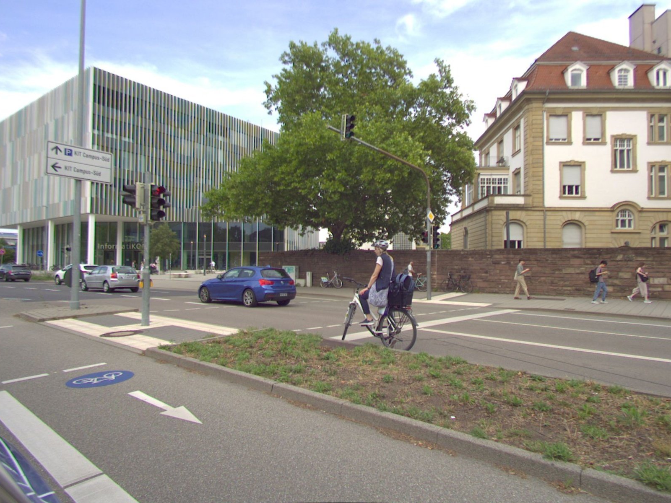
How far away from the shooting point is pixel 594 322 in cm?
1167

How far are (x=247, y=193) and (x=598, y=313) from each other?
1724cm

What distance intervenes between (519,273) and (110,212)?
192 feet

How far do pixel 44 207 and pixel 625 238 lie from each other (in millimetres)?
77947

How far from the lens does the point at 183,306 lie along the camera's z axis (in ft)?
48.8

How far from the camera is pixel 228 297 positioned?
1509 cm

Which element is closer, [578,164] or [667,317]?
[667,317]

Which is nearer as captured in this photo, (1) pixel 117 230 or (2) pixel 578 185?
(2) pixel 578 185

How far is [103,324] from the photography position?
388 inches

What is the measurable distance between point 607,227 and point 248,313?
32111mm

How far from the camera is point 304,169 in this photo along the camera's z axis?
70.1ft

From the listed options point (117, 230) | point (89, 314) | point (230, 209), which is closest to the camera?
point (89, 314)

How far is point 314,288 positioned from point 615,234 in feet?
97.2

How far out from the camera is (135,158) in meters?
63.3

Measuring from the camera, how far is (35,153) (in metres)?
70.8

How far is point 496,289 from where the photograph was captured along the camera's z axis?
2110 cm

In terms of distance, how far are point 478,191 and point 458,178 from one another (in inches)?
528

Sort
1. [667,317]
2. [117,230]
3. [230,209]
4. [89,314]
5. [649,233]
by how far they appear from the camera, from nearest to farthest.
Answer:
[89,314]
[667,317]
[230,209]
[649,233]
[117,230]

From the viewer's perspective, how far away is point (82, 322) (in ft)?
33.8

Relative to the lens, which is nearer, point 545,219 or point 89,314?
point 89,314

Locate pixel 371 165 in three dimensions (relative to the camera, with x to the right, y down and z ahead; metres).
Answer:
(1.82, -4.19, 21.01)

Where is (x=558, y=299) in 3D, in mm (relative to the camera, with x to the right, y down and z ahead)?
(9838, 2058, 18257)

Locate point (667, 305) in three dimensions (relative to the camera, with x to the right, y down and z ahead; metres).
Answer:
(12.53, 1.99, 15.57)
